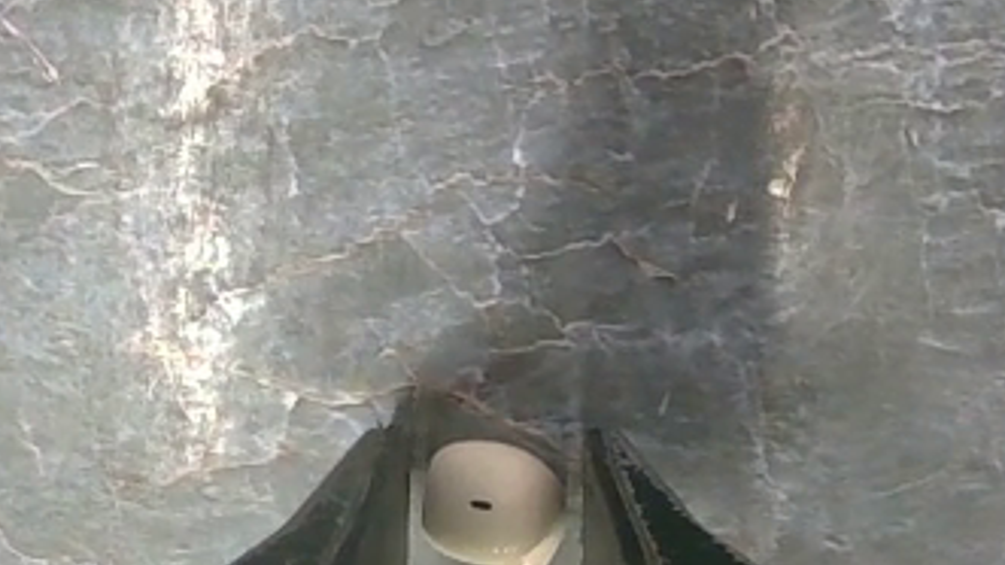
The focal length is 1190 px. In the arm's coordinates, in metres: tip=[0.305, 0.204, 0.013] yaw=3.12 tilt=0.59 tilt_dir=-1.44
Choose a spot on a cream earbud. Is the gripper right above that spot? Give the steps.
Cream earbud: pixel (493, 496)
Spot straight below the gripper: (496, 457)
Gap right in the image ≈ 0.000 m
Gap up in the image ≈ -0.005 m
Image right, in the arm's axes = (cos(yaw), sin(yaw)) = (cos(3.12), sin(3.12)) = (-1.000, 0.022)
Image up, in the arm's axes = (-sin(yaw), cos(yaw)) = (-0.022, -1.000)
Move = gap right × image right + gap up × image up = 0.000 × (-1.000, 0.022) + (-0.005) × (-0.022, -1.000) = (0.000, 0.005) m
Target = tip + move = (0.305, 0.204) + (0.000, 0.005) = (0.305, 0.209) m
Distance to move = √(0.000² + 0.005²) = 0.005 m
Lined up (within 0.02 m)? 0.005 < 0.02, so yes
